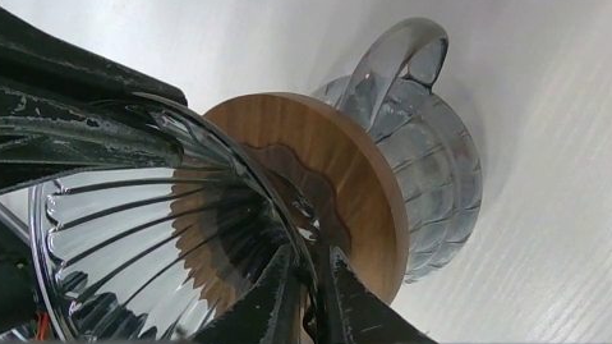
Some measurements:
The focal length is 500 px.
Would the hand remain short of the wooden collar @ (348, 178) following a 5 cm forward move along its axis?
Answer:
Nope
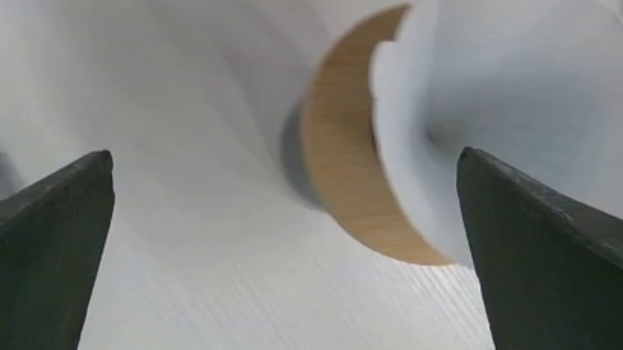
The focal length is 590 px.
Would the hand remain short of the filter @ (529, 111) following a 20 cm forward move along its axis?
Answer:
Nope
